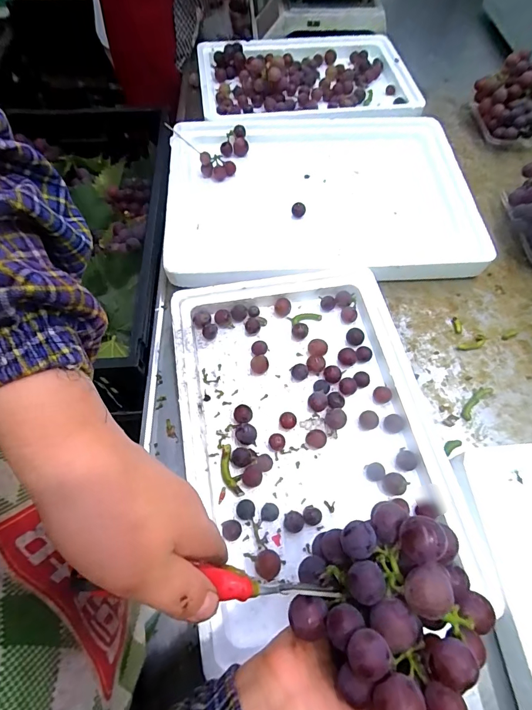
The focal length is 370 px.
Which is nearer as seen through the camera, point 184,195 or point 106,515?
point 106,515

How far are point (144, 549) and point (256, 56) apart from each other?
1027 millimetres

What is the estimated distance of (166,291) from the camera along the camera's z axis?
58.7 cm

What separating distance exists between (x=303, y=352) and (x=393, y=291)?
18.9cm

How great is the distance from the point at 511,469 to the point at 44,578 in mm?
488

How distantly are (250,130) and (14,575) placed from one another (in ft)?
2.46

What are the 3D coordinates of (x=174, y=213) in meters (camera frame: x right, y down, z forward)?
(-0.153, -0.234, 0.615)

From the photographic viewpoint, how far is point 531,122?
0.72 meters

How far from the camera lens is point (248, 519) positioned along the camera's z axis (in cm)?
40.7

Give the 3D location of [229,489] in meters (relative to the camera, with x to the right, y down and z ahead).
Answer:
(-0.042, 0.156, 0.431)

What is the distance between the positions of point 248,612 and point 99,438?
0.32 meters

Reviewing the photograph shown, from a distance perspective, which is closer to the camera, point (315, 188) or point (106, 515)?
point (106, 515)

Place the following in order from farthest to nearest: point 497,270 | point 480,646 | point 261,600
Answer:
point 497,270, point 261,600, point 480,646

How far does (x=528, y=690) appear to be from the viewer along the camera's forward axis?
1.117 ft

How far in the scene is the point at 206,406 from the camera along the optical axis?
1.577 feet

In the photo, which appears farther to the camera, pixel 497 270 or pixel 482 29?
pixel 482 29

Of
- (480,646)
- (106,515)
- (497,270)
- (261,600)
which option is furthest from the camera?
(497,270)

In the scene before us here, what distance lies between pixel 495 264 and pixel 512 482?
355 millimetres

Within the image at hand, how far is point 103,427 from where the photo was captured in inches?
6.91

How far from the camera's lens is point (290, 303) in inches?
21.32

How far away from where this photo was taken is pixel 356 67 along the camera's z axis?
833 millimetres

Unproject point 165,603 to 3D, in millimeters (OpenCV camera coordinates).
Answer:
(-47, 117, 174)

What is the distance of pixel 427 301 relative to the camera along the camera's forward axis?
0.58 meters
